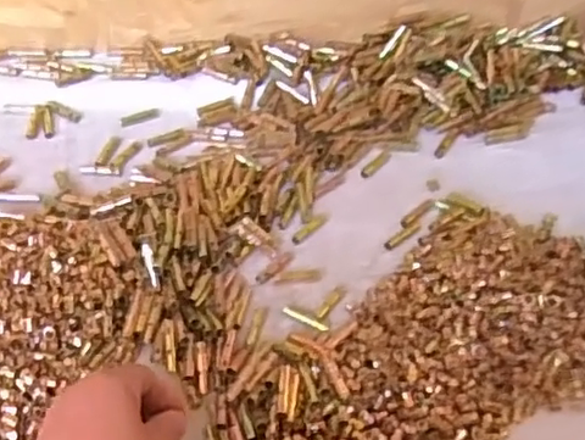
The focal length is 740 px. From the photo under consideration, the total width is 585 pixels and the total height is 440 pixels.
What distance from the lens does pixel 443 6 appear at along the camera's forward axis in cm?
84.0

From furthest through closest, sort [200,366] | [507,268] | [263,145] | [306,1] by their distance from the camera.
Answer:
[306,1]
[263,145]
[507,268]
[200,366]

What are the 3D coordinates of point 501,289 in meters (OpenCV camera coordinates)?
(0.158, 0.054, 0.595)

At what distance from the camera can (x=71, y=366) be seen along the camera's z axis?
1.723 ft

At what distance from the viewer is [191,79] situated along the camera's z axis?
31.17 inches

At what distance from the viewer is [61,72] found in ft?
2.543

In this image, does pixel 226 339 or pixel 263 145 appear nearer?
pixel 226 339

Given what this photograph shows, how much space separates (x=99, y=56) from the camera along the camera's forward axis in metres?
0.794

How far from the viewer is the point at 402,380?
1.826 ft

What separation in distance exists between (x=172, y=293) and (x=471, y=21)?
47.0 cm

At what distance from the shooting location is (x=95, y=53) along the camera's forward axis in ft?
2.610

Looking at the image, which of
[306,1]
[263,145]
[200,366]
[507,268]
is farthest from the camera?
[306,1]

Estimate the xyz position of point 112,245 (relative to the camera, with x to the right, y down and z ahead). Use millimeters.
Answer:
(-147, 21, 590)

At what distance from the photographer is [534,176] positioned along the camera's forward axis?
750mm

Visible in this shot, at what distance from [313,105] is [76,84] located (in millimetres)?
252

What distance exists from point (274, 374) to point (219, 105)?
13.13 inches

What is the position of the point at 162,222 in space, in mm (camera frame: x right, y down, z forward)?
(-111, 2, 625)

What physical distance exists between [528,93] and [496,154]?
75mm

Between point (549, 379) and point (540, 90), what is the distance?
13.76 inches

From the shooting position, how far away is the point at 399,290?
0.621 meters

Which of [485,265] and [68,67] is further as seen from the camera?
[68,67]

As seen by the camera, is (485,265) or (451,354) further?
(485,265)

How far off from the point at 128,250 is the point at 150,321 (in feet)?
0.204
